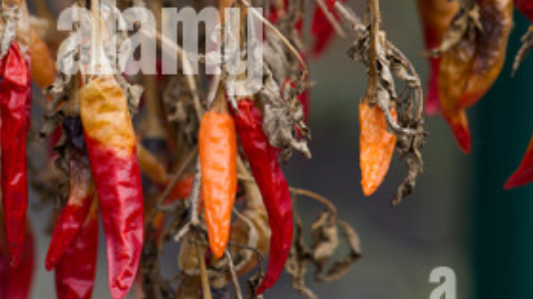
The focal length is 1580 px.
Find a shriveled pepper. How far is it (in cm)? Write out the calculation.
Position in the image: (115, 178)
Opposite edges: (101, 77), (126, 294)
Apparent span = sqrt((126 - 101)^2 + (294 - 77)^2) = 218 px
True span: about 6.1 cm
Distance = focal length * true span / apparent span = 1580 * 6.1 / 218 = 44.2 cm
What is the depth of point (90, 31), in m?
0.437
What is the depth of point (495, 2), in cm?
48.6
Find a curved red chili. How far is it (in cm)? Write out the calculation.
Position in the image: (14, 141)
Opposite edges: (14, 42), (16, 263)
Apparent span = sqrt((16 - 14)^2 + (263 - 42)^2) = 221 px
True span: about 6.1 cm
Distance = focal length * true span / apparent span = 1580 * 6.1 / 221 = 43.6 cm
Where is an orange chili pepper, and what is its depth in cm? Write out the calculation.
Position in the image: (217, 172)
Opposite edges: (217, 92), (217, 258)
Apparent span = 258 - 92 = 166 px
True span: about 4.6 cm
Distance = focal length * true span / apparent span = 1580 * 4.6 / 166 = 43.8 cm
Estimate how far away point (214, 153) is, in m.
0.438
